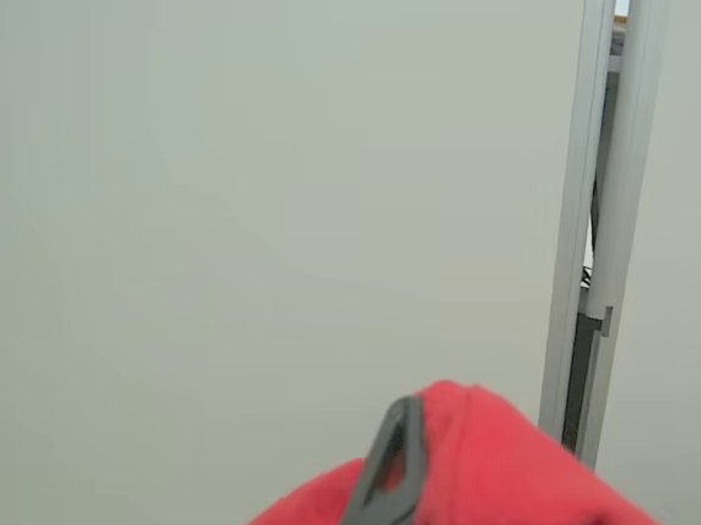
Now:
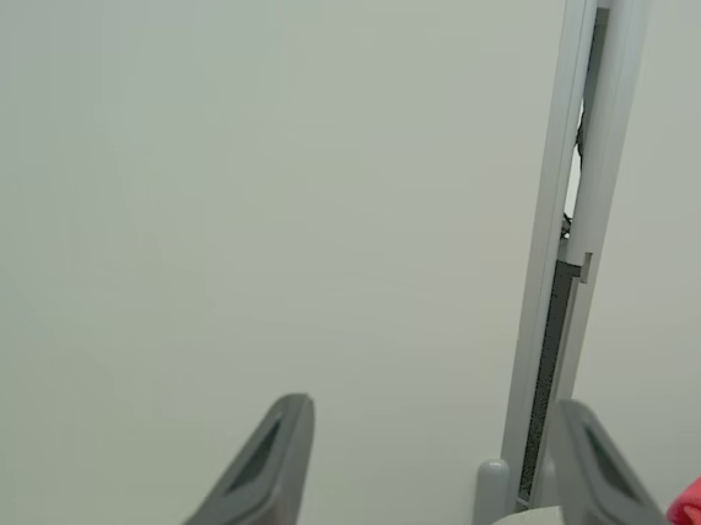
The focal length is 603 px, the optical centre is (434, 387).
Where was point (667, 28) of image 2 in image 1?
[677, 90]
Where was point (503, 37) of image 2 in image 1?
[518, 105]
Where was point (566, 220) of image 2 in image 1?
[585, 272]
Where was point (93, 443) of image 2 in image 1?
[120, 509]
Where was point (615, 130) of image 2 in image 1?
[630, 189]
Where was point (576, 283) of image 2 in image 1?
[598, 337]
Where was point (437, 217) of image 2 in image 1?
[458, 278]
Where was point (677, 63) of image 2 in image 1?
[688, 122]
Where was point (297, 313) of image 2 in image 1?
[322, 375]
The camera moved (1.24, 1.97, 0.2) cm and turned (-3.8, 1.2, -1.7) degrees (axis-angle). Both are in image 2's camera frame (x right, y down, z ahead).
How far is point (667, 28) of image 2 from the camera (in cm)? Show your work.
Same point in image 1: (677, 90)
Lens distortion: too large to triangulate
Estimated depth ≈ 55.7 cm
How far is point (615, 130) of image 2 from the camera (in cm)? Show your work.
Same point in image 1: (630, 189)
Lens distortion: small
Without the rotation = (630, 189) rotated by (3.8, -1.2, 1.7) degrees = (627, 151)
Shift in y = 151 - 130 = 21 px
Pixels from centre = 151 - 387 = -236 px
Depth = (focal length * move down - pixels from centre * move ahead) / shift = (603 * 1.97 - (-236) * 0.2) / 21 = (1187.91 - (-47.2)) / 21 = 1235.11 / 21 = 58.8 cm
